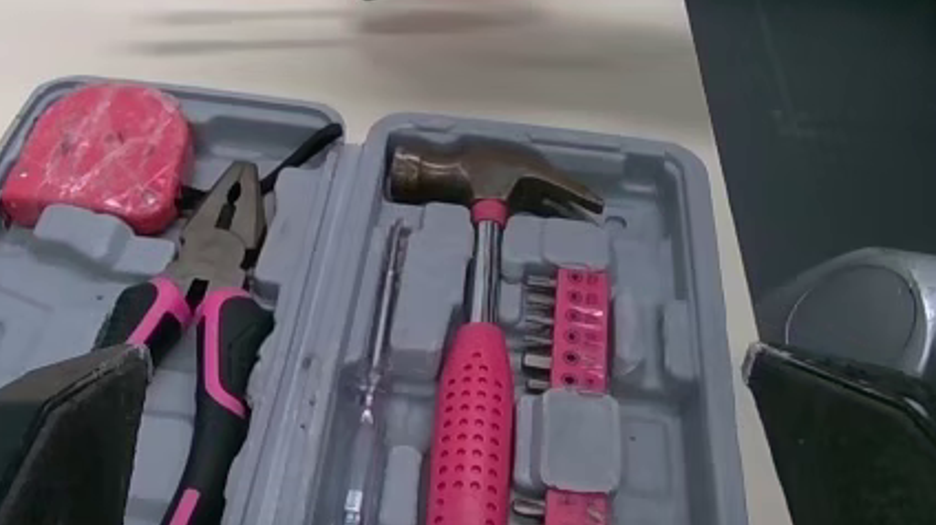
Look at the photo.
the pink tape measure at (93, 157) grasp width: 6 cm
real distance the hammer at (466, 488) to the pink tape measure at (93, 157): 17 cm
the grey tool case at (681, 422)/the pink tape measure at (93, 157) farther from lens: the pink tape measure
